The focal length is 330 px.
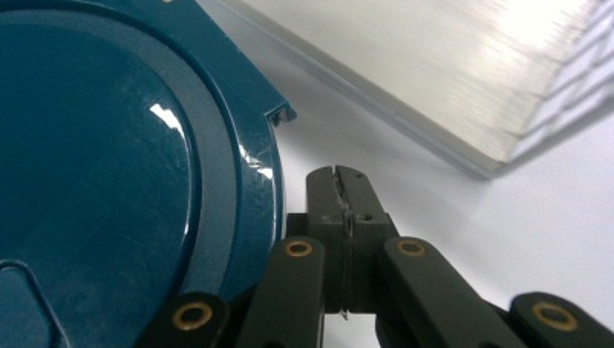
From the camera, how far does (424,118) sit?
151 mm

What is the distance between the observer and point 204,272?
8.9 cm

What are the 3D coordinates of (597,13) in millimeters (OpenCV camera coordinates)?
(171, -94, 196)

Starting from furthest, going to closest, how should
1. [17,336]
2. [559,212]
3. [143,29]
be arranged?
[559,212] > [143,29] > [17,336]

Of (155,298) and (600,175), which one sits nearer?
(155,298)

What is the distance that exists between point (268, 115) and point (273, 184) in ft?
0.077

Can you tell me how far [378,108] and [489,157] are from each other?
0.055 m

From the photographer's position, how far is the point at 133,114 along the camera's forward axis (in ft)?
0.332

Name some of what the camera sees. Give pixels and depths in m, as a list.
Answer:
- teal lid (97, 161): 0.097 m

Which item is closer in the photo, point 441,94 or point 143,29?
point 143,29

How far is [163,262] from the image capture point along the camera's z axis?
0.090 meters

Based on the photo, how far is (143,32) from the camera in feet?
0.370

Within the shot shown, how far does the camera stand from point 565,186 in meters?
0.158

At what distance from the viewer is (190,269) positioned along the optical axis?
8.9cm

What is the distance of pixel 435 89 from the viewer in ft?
0.511

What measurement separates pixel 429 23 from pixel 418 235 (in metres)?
0.106

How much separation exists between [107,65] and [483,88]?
0.156 m

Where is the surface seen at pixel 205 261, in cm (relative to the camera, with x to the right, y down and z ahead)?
(-2.7, 2.4, 8.9)
